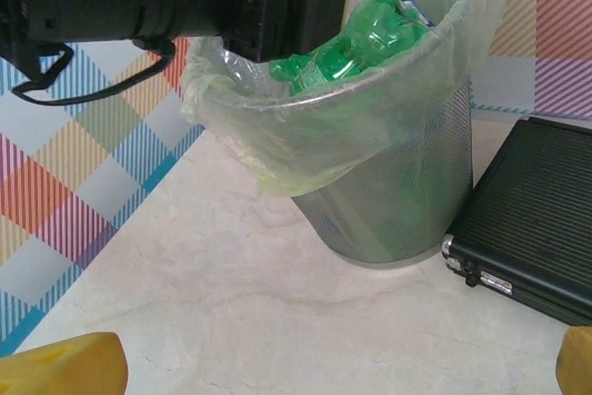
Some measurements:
the bin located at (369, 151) side-to-side offset from the jaws = 2.6 centimetres to the right
fingertips → the black case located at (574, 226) = 39.6 centimetres
lens-to-bin distance = 35.5 centimetres
